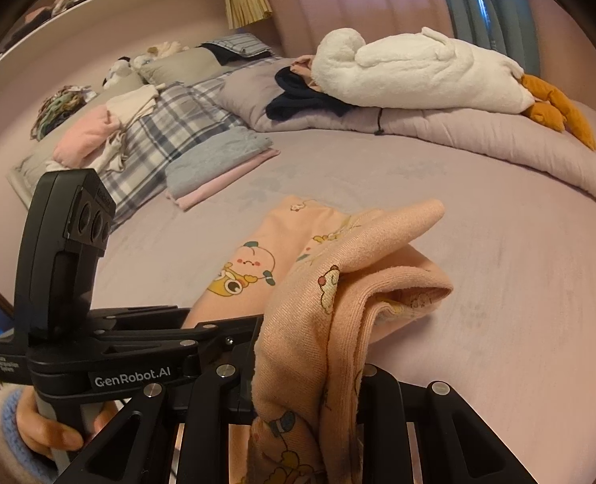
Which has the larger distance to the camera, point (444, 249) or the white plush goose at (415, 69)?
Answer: white plush goose at (415, 69)
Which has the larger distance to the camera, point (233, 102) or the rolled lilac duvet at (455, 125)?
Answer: point (233, 102)
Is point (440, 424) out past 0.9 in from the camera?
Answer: yes
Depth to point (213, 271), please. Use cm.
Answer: 31.8
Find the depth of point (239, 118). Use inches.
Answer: 31.2
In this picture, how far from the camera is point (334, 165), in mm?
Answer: 453
